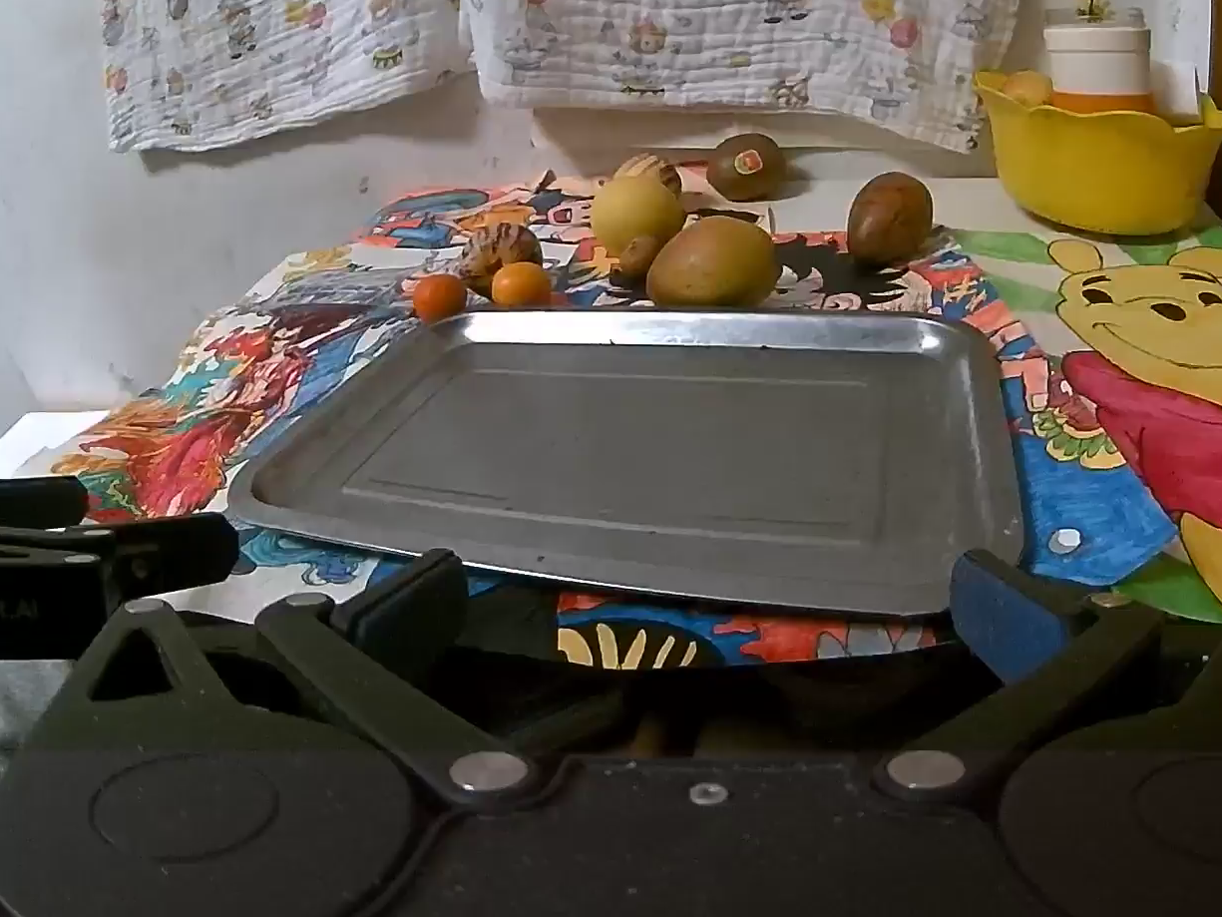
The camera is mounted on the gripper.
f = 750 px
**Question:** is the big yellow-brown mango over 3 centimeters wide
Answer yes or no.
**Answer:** yes

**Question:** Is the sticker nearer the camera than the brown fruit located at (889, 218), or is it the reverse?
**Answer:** brown fruit

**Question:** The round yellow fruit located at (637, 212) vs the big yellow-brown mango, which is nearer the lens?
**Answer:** big yellow-brown mango

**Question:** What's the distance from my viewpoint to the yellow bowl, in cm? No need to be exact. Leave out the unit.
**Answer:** 44

